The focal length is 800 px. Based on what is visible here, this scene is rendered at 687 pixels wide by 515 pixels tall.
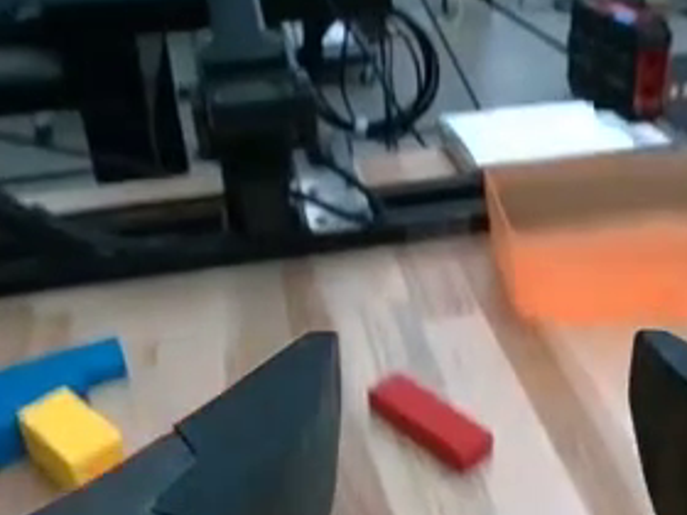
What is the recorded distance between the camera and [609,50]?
297.8 cm

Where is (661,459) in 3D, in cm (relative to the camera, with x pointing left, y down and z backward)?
(-3.9, 2.5, -9.4)

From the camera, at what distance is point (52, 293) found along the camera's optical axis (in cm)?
60.7

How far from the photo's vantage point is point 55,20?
2.895 feet

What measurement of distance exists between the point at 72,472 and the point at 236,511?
0.377 meters

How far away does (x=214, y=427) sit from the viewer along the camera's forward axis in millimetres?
78

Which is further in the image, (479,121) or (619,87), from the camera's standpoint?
(619,87)

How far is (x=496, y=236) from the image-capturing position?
1.888 feet

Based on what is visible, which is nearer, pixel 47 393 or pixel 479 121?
pixel 47 393

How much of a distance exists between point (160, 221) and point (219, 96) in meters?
0.141

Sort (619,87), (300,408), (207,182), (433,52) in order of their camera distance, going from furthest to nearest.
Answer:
(619,87), (433,52), (207,182), (300,408)

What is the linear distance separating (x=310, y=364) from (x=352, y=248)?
1.765 ft

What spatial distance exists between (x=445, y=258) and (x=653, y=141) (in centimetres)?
26.6

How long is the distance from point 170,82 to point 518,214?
1.818ft

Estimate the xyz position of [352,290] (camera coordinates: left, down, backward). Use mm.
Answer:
(-7, 23, -581)

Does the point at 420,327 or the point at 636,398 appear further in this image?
the point at 420,327

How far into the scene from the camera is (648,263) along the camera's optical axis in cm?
50.4

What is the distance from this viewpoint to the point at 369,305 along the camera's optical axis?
56.4cm

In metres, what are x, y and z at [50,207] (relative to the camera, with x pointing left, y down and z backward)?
(0.253, -0.045, -0.713)

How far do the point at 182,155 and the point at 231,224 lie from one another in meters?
0.436

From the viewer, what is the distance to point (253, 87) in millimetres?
565

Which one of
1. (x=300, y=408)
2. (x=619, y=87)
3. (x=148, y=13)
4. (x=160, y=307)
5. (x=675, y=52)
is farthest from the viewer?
(x=675, y=52)

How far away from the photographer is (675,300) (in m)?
0.519
